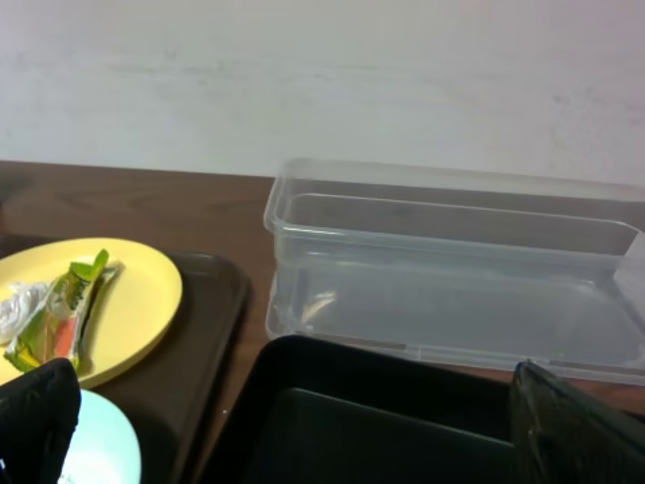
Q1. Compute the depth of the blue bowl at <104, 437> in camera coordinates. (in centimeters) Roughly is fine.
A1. About 22cm.

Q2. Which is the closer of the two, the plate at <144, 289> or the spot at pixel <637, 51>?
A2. the plate at <144, 289>

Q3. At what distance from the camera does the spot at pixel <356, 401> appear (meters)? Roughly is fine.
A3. The depth is 0.30m.

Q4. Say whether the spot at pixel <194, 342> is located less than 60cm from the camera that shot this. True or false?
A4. True

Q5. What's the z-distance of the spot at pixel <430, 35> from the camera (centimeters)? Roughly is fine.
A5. It's about 52cm away.

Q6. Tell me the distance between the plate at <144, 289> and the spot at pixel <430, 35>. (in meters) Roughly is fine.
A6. About 0.43m.

